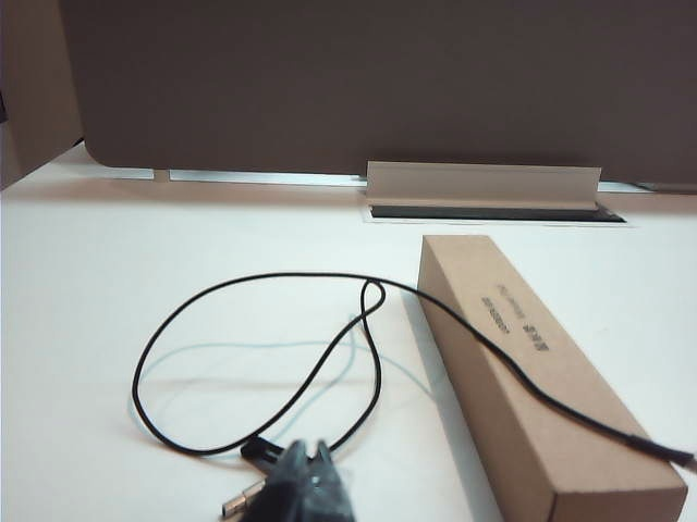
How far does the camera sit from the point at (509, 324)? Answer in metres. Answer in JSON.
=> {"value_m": 0.342}
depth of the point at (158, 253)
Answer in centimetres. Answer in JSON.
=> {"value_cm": 55.3}
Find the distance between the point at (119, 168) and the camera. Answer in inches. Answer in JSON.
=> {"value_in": 32.0}
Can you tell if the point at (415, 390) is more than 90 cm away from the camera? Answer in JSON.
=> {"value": false}
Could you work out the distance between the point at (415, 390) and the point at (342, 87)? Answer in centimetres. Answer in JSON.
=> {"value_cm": 48.7}
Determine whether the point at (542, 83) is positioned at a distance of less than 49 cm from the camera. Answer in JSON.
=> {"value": false}
